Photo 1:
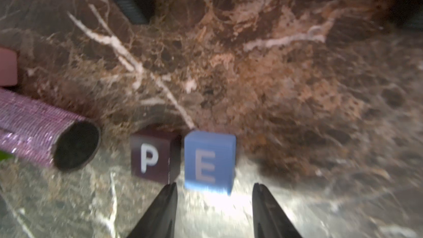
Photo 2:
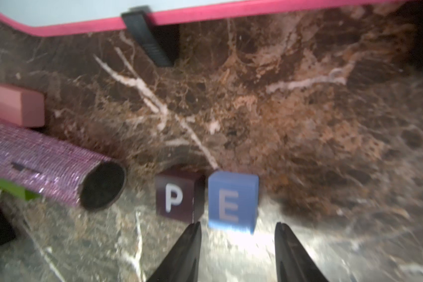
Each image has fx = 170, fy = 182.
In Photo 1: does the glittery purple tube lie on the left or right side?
left

